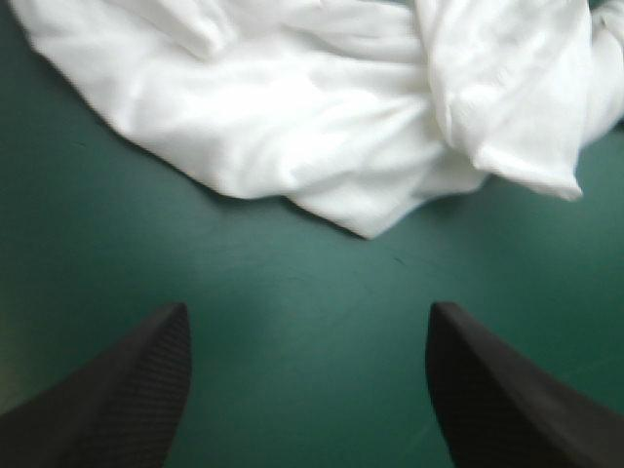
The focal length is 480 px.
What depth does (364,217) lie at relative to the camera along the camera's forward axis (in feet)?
0.87

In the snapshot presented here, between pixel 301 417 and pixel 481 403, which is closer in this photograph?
pixel 481 403

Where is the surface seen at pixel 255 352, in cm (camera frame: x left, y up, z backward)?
(2.6, -7.1, -24.1)

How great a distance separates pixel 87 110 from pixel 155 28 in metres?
0.06

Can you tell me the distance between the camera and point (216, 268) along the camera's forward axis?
24.3cm

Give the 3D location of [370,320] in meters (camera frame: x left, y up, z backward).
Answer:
(-0.034, -0.059, -0.259)

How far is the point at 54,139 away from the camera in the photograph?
0.23 metres

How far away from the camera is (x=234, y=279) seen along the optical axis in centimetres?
24.4

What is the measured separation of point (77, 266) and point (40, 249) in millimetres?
18

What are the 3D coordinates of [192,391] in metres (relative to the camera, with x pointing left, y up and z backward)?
(0.055, -0.086, -0.230)

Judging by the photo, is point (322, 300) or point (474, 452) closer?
point (474, 452)

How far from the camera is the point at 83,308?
0.22m

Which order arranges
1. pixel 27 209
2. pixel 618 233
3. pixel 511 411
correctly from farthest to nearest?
pixel 618 233 → pixel 27 209 → pixel 511 411

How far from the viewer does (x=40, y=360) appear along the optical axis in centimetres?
21.7

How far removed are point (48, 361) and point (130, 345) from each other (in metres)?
0.15

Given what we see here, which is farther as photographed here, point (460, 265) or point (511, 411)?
point (460, 265)

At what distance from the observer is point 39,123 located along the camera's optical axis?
233 mm

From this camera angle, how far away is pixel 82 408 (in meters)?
0.07

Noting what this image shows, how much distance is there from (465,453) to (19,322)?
20.0 cm

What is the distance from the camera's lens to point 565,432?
2.63 inches

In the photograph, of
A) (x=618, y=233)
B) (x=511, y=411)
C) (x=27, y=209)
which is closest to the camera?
(x=511, y=411)

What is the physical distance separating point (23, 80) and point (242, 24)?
111 mm
